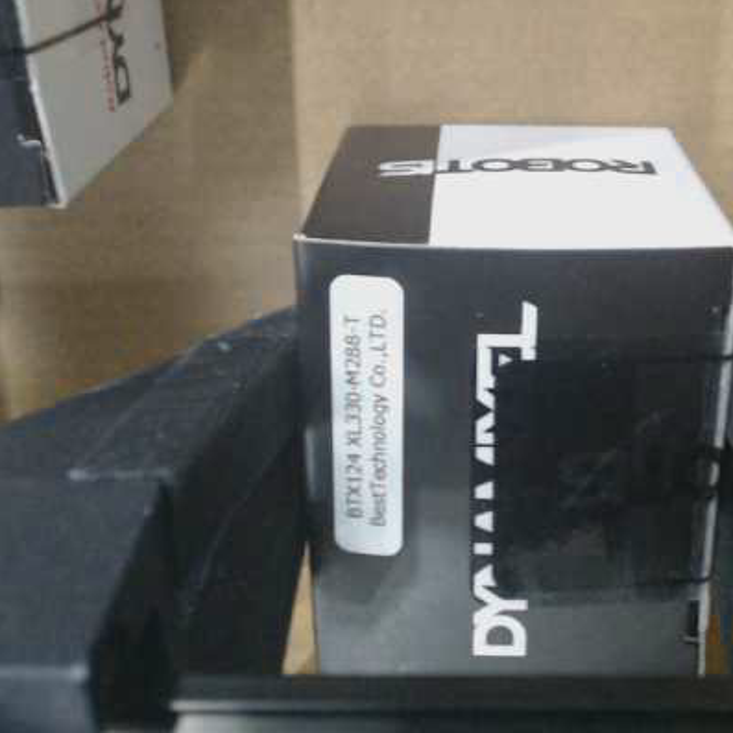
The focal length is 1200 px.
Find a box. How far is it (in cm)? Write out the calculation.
Location: (519, 290)
Edges: (307, 399), (726, 399)
Size in the image = 726 - 307 = 419 px
Physical size ≈ 4.6 cm
Distance = focal length × physical size / size in the image = 1200 × 4.6 / 419 = 13.2 cm
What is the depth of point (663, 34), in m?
0.171
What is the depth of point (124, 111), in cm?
14.9
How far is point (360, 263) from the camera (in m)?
0.125
